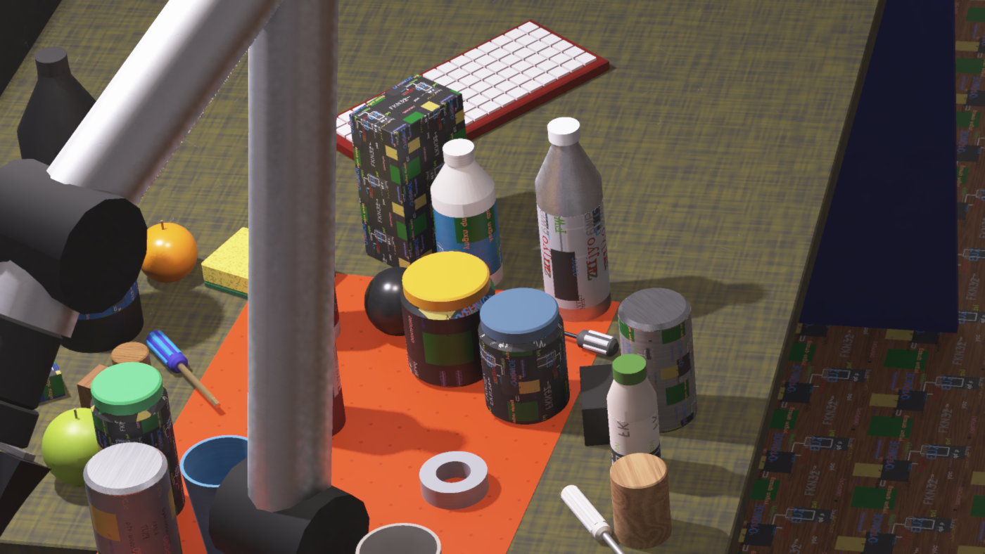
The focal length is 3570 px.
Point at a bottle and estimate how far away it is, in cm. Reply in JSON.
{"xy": [572, 226], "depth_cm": 337.4}
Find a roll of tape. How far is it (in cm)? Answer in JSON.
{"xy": [454, 491], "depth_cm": 320.2}
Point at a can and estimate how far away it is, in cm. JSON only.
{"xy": [131, 500], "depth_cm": 310.0}
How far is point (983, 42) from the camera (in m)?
5.388
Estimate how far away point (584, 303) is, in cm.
342.5
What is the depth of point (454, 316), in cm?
331.4
